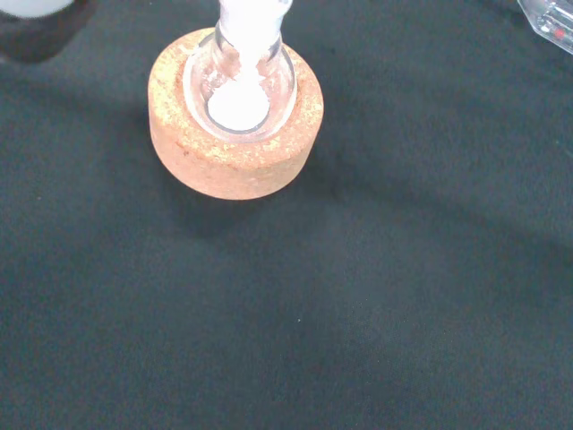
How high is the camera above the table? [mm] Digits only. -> 222
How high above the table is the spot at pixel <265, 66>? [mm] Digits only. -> 53
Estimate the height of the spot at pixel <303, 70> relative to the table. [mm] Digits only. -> 29
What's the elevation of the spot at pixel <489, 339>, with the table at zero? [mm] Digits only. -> 0
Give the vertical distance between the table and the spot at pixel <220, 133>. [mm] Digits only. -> 28
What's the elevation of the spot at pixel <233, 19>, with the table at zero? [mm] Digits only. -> 80
